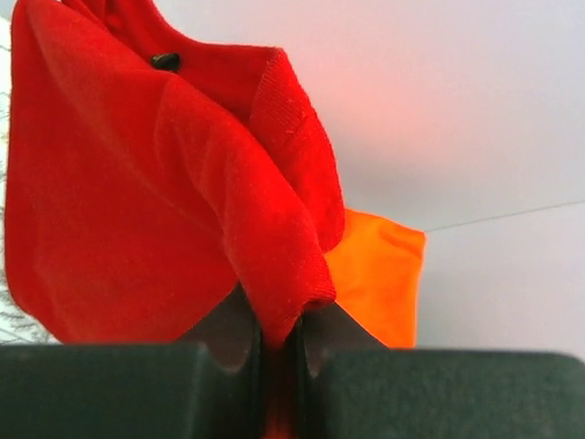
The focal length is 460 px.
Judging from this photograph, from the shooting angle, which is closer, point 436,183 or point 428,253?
point 436,183

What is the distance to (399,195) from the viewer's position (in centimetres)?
54.3

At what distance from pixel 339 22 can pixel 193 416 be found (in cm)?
34.5

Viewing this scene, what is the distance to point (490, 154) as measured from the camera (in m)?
0.438

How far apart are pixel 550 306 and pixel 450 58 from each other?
27.7 cm

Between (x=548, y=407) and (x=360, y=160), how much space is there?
1.543ft

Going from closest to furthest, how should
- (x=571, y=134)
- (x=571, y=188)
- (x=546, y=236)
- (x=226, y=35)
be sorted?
(x=226, y=35) < (x=571, y=134) < (x=571, y=188) < (x=546, y=236)

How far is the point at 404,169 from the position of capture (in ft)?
1.612

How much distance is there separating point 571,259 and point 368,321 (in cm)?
22.5

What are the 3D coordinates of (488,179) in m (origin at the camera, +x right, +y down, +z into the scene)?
(0.206, -0.042, 0.477)

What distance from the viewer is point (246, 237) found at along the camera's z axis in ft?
0.326

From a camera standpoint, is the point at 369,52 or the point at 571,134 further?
the point at 571,134

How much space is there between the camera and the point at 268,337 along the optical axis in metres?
0.086

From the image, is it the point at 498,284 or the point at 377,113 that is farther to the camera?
the point at 498,284

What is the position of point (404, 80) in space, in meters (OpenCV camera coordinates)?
(0.093, -0.116, 0.376)

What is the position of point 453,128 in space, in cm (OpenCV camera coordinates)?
(14.8, -8.4, 41.6)

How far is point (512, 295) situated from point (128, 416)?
1.736 feet

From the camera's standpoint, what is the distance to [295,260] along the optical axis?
9.4 cm

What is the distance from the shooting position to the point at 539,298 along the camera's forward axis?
0.471 metres

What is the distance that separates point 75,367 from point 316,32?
354 mm

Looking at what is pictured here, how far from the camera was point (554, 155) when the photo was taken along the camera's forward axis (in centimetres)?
42.0

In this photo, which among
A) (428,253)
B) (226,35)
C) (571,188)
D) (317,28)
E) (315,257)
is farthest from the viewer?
(428,253)

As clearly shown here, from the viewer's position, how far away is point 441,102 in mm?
389
